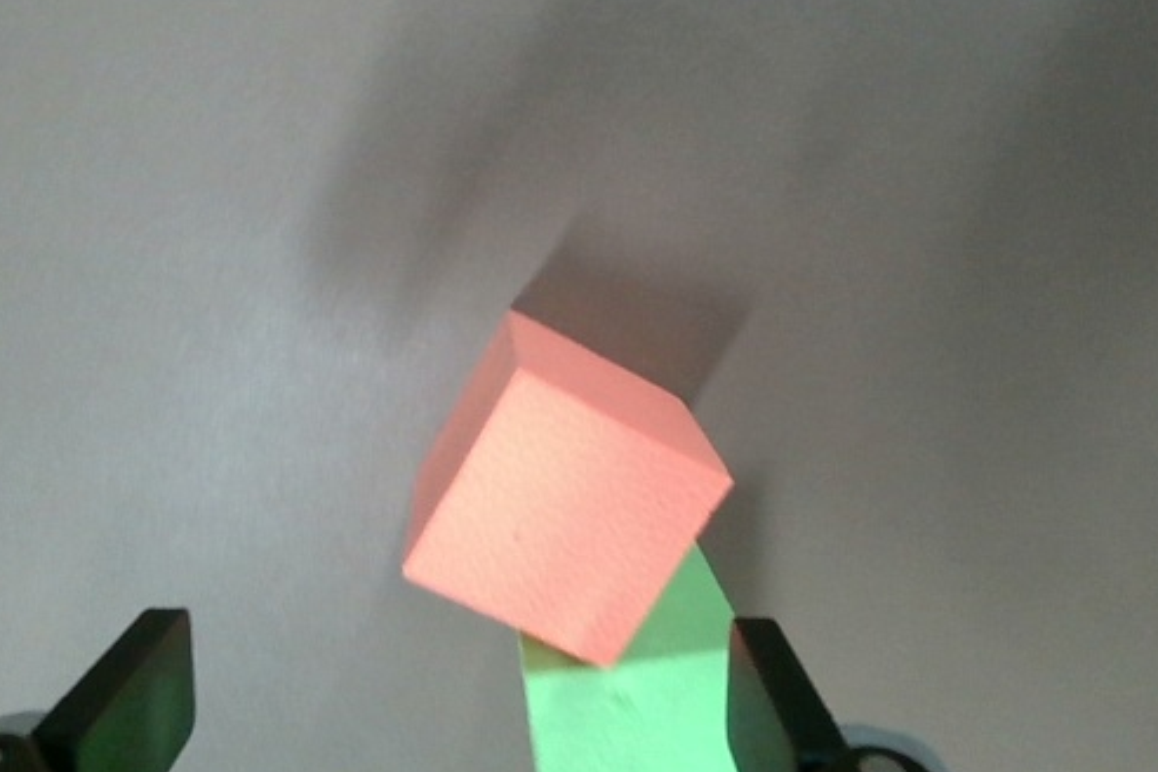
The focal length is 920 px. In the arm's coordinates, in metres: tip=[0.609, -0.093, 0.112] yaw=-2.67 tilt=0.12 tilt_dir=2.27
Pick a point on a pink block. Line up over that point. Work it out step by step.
Pink block: at (570, 481)
Where the gripper would land: (468, 530)
Error right in the picture ≈ 0.025 m
Error up in the picture ≈ 0.012 m
Picture right, in the arm's axes = (cos(yaw), sin(yaw)) = (cos(-2.67), sin(-2.67)) = (-0.891, -0.454)
Picture up, in the arm's axes = (-sin(yaw), cos(yaw)) = (0.454, -0.891)
Move = error right × picture right + error up × picture up = 0.025 × (-0.891, -0.454) + 0.012 × (0.454, -0.891) = (-0.017, -0.022) m
Target = tip + move = (0.609, -0.093) + (-0.017, -0.022) = (0.592, -0.115) m
Distance to move = √((-0.017)² + (-0.022)²) = 0.028 m
Lined up before the move (within 0.02 m)? 0.028 ≥ 0.02, so no
